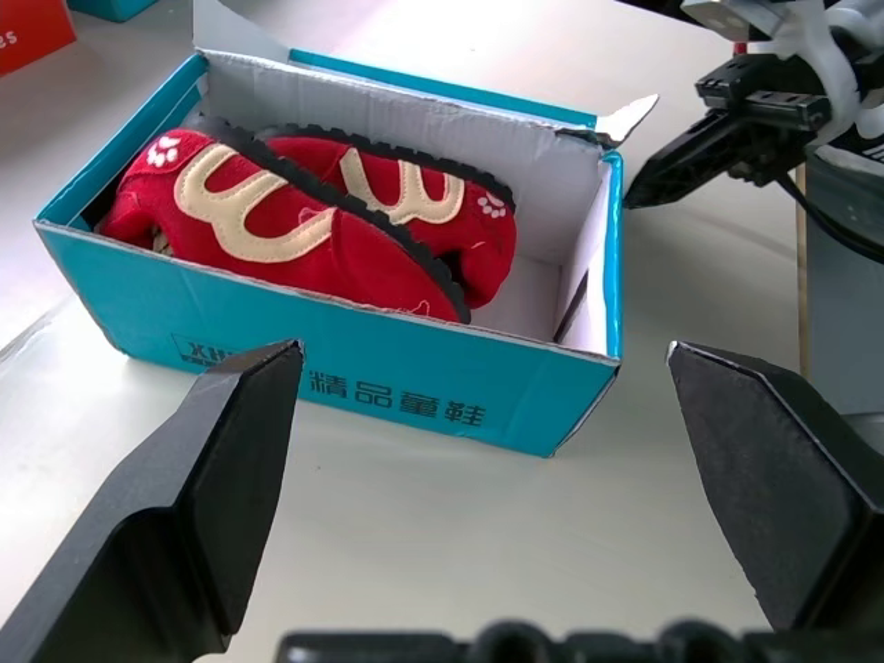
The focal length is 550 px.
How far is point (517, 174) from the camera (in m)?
0.268
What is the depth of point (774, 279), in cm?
33.1
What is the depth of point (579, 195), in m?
0.269
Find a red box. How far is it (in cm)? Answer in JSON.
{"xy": [35, 26], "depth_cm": 33.8}
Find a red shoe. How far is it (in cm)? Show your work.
Pixel: (235, 207)
Edge pixels: (128, 167), (440, 262)
Size in pixels = √((440 - 128)² + (262 - 167)²) = 326 px
Physical size ≈ 12.4 cm
Distance = focal length × physical size / size in pixels = 550 × 12.4 / 326 = 20.9 cm
